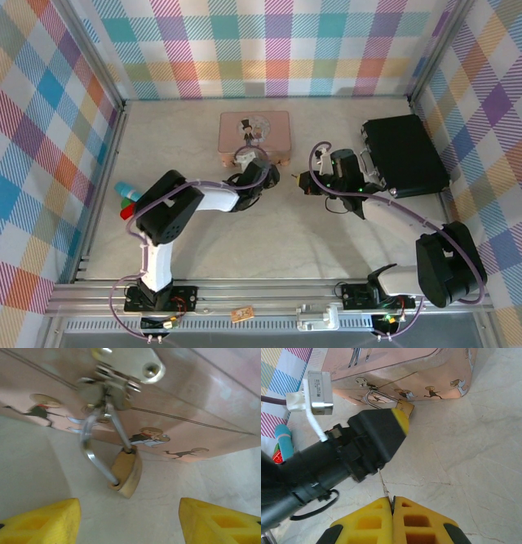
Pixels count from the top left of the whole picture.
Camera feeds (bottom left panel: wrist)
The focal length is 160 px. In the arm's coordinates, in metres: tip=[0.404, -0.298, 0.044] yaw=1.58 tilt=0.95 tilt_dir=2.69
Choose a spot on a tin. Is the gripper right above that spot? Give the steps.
Tin: at (195, 405)
Where the gripper would land: (113, 507)
Gap right in the image ≈ 0.001 m
Gap up in the image ≈ 0.040 m
Image right, in the arm's axes = (cos(yaw), sin(yaw)) = (cos(1.58), sin(1.58)) = (-0.009, 1.000)
Image up, in the arm's axes = (-sin(yaw), cos(yaw)) = (-1.000, -0.009)
Move = gap right × image right + gap up × image up = 0.001 × (-0.009, 1.000) + 0.040 × (-1.000, -0.009) = (-0.040, 0.001) m
New position = tip + move = (0.404, -0.298) + (-0.040, 0.001) = (0.364, -0.297) m
Distance to move = √((-0.040)² + 0.001²) = 0.040 m
Lined up (within 0.02 m)? 0.040 ≥ 0.02, so no
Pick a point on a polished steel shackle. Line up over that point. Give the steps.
Polished steel shackle: at (87, 450)
Where the gripper would land: (113, 507)
Gap right in the image ≈ -0.036 m
Gap up in the image ≈ 0.020 m
Image right, in the arm's axes = (cos(yaw), sin(yaw)) = (cos(1.58), sin(1.58)) = (-0.009, 1.000)
Image up, in the arm's axes = (-sin(yaw), cos(yaw)) = (-1.000, -0.009)
Move = gap right × image right + gap up × image up = -0.036 × (-0.009, 1.000) + 0.020 × (-1.000, -0.009) = (-0.020, -0.036) m
New position = tip + move = (0.404, -0.298) + (-0.020, -0.036) = (0.384, -0.334) m
Distance to move = √((-0.020)² + (-0.036)²) = 0.041 m
Already lined up (within 0.02 m)? 0.041 ≥ 0.02, so no
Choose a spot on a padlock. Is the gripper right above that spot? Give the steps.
Padlock: at (127, 472)
Where the gripper would land: (113, 507)
Gap right in the image ≈ -0.004 m
Gap up in the image ≈ 0.019 m
Image right, in the arm's axes = (cos(yaw), sin(yaw)) = (cos(1.58), sin(1.58)) = (-0.009, 1.000)
Image up, in the arm's axes = (-sin(yaw), cos(yaw)) = (-1.000, -0.009)
Move = gap right × image right + gap up × image up = -0.004 × (-0.009, 1.000) + 0.019 × (-1.000, -0.009) = (-0.019, -0.004) m
New position = tip + move = (0.404, -0.298) + (-0.019, -0.004) = (0.385, -0.302) m
Distance to move = √((-0.019)² + (-0.004)²) = 0.019 m
Lined up (within 0.02 m)? 0.019 < 0.02, so yes
